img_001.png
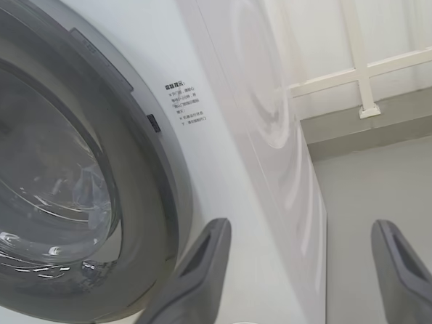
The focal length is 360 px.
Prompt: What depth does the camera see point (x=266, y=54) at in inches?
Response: Its depth is about 25.5 in.

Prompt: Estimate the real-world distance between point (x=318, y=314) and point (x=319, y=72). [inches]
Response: It comes to 37.7 in.

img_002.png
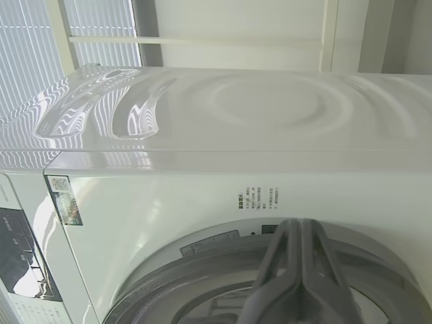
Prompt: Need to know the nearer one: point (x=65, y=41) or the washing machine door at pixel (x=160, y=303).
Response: The washing machine door at pixel (x=160, y=303).

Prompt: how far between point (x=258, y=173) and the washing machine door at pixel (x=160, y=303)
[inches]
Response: I'd say 7.9 in.

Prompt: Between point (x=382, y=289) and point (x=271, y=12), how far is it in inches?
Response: Somewhere around 42.1 in.

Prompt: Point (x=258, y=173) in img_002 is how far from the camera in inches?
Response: 15.5 in from the camera.

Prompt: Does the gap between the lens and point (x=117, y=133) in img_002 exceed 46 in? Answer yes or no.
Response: No.

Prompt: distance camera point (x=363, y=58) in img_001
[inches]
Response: 46.5 in or so.

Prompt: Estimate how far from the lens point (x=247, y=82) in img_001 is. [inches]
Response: About 19.8 in from the camera.

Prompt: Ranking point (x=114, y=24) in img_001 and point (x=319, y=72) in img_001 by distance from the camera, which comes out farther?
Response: Point (x=319, y=72) in img_001 is further away.

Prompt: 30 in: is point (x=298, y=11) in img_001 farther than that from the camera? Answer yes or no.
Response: Yes.

